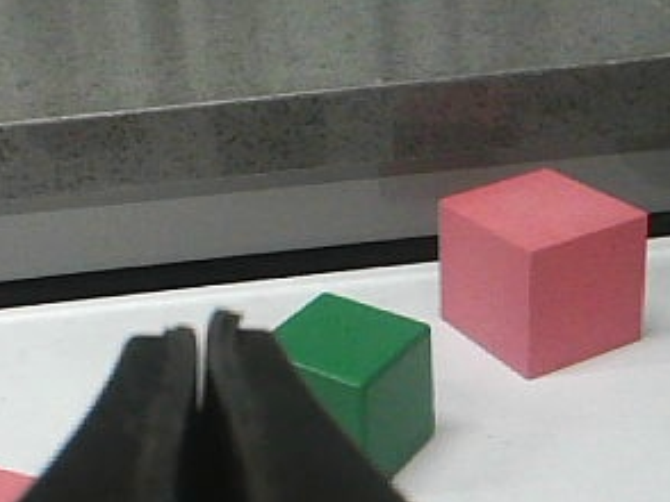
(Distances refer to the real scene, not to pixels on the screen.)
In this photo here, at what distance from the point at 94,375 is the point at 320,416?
0.403m

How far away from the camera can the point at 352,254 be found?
573mm

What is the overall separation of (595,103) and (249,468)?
47.8 cm

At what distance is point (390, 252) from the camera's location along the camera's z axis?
1.885 feet

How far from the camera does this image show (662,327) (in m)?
0.511

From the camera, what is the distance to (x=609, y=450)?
0.436 metres

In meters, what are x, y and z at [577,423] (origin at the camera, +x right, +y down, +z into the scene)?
(0.091, 0.065, 0.452)

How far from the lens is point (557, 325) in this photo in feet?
1.551

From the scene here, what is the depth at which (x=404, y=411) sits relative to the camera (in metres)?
0.420

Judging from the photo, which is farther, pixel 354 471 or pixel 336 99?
pixel 336 99

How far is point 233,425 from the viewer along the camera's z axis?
0.100 meters

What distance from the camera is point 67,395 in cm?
47.6

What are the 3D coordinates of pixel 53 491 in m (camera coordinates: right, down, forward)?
(-0.021, 0.018, 0.086)

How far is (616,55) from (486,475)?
222 millimetres

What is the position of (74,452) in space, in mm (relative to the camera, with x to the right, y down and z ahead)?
(-22, 17, 93)

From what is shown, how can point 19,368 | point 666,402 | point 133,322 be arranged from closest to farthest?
point 666,402 → point 19,368 → point 133,322

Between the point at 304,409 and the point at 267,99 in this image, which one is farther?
the point at 267,99

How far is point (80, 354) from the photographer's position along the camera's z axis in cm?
50.5

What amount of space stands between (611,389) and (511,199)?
3.40 inches

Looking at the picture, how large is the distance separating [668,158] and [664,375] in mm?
136

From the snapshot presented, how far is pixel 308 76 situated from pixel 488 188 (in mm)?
105

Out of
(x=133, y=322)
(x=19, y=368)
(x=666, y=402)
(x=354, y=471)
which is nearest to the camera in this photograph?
(x=354, y=471)

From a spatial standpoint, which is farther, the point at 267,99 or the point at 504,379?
the point at 267,99
